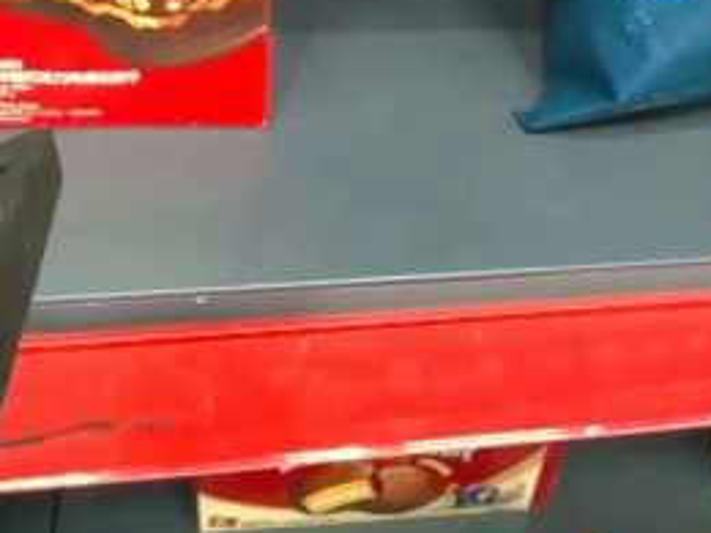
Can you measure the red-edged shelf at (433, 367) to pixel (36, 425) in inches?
Roughly 4.0 inches
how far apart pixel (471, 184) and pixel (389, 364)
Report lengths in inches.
Roughly 2.5 inches
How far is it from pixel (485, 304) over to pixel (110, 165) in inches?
Roughly 4.5 inches
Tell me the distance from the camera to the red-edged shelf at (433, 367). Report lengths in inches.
Roughly 9.3 inches
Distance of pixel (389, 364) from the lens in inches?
Roughly 9.2 inches
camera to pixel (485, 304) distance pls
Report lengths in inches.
Roughly 9.3 inches
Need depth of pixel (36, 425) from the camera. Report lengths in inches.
Roughly 8.7 inches
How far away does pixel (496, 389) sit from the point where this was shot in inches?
Roughly 9.6 inches
